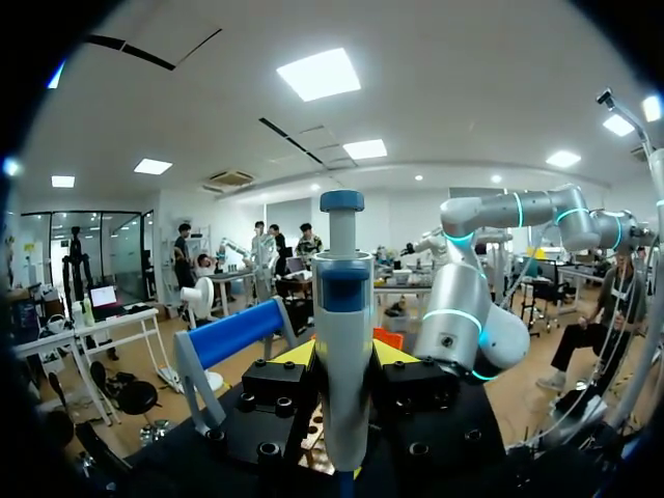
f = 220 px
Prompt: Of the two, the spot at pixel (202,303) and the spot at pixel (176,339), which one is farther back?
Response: the spot at pixel (202,303)

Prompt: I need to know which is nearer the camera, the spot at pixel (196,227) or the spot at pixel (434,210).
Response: the spot at pixel (196,227)

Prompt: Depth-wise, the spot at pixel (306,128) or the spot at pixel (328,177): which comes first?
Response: the spot at pixel (306,128)

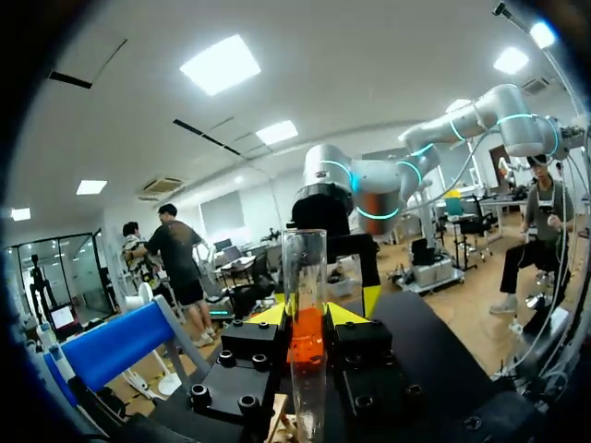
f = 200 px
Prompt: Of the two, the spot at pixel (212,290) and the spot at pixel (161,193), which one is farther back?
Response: the spot at pixel (161,193)

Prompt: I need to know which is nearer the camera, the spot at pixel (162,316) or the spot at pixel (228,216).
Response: the spot at pixel (162,316)

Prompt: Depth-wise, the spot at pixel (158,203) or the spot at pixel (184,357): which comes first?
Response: the spot at pixel (184,357)

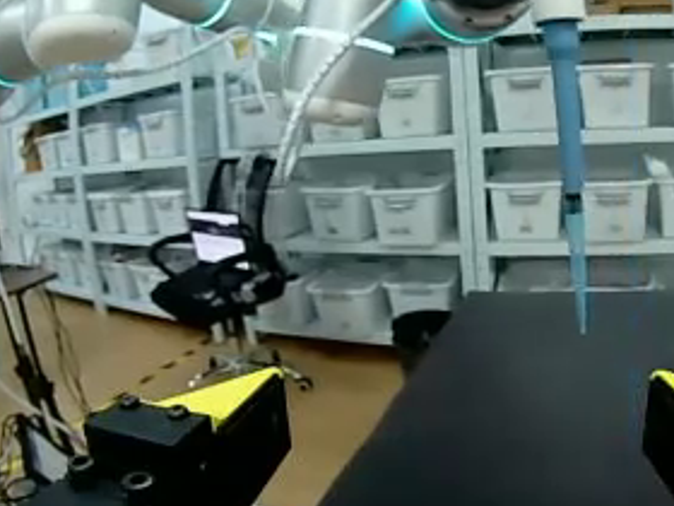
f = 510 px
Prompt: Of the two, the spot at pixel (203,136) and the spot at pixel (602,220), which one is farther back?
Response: the spot at pixel (203,136)

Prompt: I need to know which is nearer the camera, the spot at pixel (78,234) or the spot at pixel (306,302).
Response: the spot at pixel (306,302)

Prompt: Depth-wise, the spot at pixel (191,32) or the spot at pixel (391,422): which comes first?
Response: the spot at pixel (391,422)

